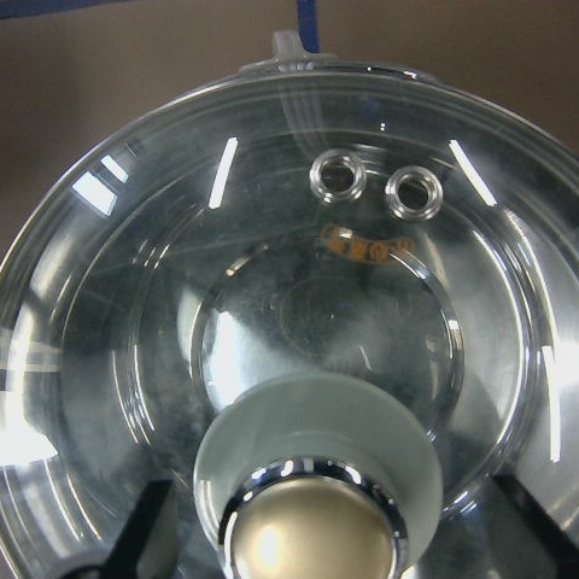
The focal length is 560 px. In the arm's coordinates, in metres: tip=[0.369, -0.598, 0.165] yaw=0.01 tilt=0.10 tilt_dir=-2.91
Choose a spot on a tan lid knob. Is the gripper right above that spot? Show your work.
Tan lid knob: pixel (313, 527)
Where the gripper would land: (327, 495)
Error right in the picture ≈ -0.003 m
Error up in the picture ≈ 0.007 m (as if seen from straight overhead; perspective puts the point's pixel below the landing spot)
Picture right, in the arm's axes = (cos(yaw), sin(yaw)) = (cos(0.01), sin(0.01)) = (1.000, 0.010)
Picture up, in the arm's axes = (-sin(yaw), cos(yaw)) = (-0.010, 1.000)
Move = error right × picture right + error up × picture up = -0.003 × (1.000, 0.010) + 0.007 × (-0.010, 1.000) = (-0.003, 0.007) m
Goal = tip + move = (0.369, -0.598) + (-0.003, 0.007) = (0.366, -0.591) m
Length of the move = √((-0.003)² + 0.007²) = 0.008 m
Lined up (within 0.02 m)? 0.008 < 0.02, so yes
